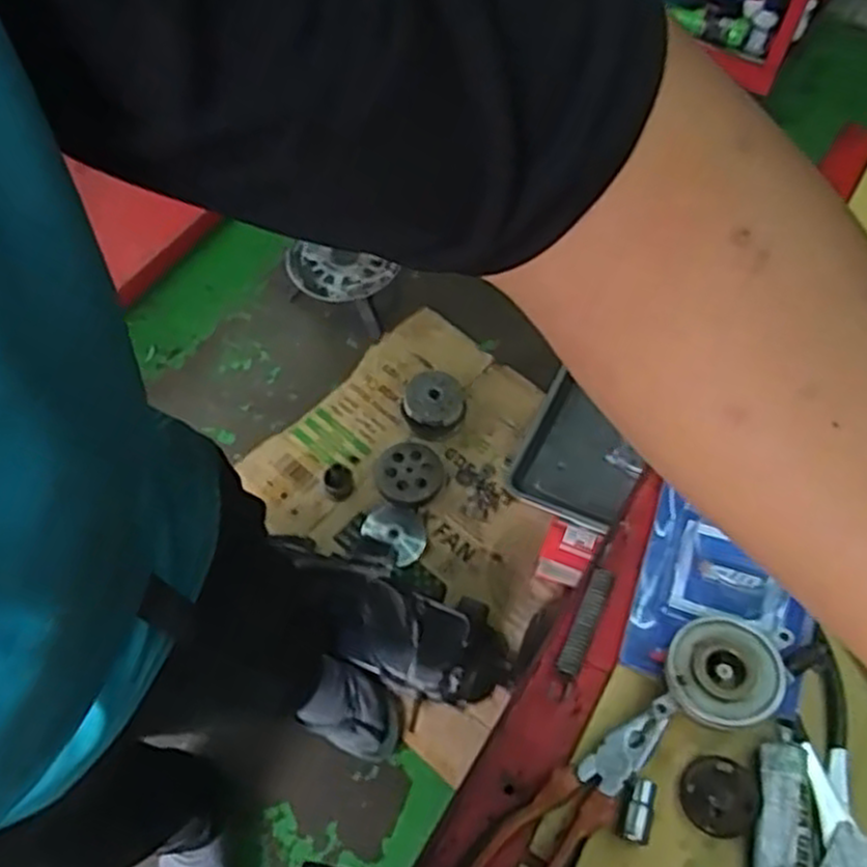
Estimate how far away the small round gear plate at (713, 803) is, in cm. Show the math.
Endpoints: (719, 756), (719, 839)
Real span: about 5.6 cm
Apparent span = 839 - 756 = 83 px
Focal length: about 800 px
Distance from the camera = focal length * real span / apparent span = 800 * 5.6 / 83 = 54.0 cm
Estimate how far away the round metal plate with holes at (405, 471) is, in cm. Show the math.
Endpoints: (373, 474), (446, 474)
Real span: about 13.0 cm
Apparent span = 446 - 373 = 73 px
Distance from the camera = focal length * real span / apparent span = 800 * 13.0 / 73 = 142.5 cm
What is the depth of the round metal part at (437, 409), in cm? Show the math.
Endpoints: (433, 369), (433, 440)
Real span: about 13.0 cm
Apparent span = 440 - 369 = 71 px
Distance from the camera = focal length * real span / apparent span = 800 * 13.0 / 71 = 146.5 cm
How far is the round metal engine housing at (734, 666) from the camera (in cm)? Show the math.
Endpoints: (663, 675), (789, 675)
Real span: about 8.9 cm
Apparent span = 789 - 663 = 126 px
Distance from the camera = focal length * real span / apparent span = 800 * 8.9 / 126 = 56.5 cm
